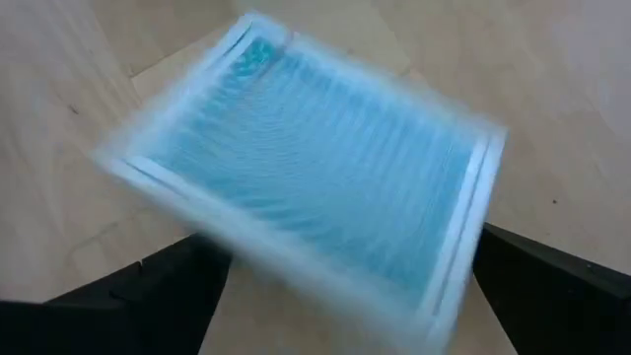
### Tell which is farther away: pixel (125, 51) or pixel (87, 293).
pixel (125, 51)

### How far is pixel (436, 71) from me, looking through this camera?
104 mm

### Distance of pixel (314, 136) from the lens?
97 mm

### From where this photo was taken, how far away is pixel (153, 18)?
107 mm

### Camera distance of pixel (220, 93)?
100 mm

